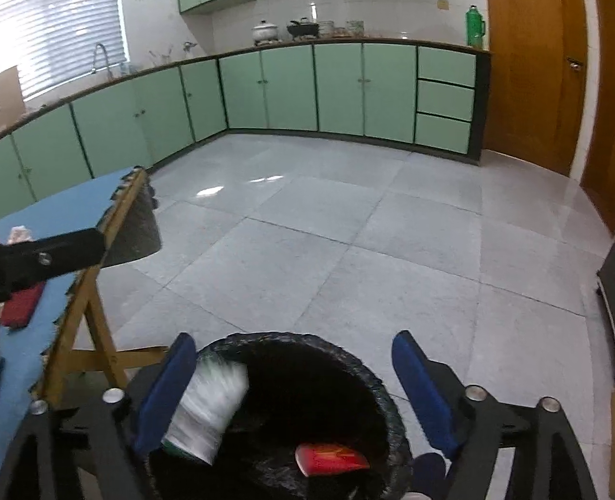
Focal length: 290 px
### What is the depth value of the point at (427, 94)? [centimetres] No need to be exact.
about 152 centimetres

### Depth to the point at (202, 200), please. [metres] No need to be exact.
about 1.41 metres

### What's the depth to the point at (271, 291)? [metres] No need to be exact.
about 0.88 metres

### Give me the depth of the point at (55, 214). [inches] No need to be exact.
about 13 inches

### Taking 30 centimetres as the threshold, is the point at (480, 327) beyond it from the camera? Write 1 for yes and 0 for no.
1

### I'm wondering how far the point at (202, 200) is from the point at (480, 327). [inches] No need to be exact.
about 52 inches

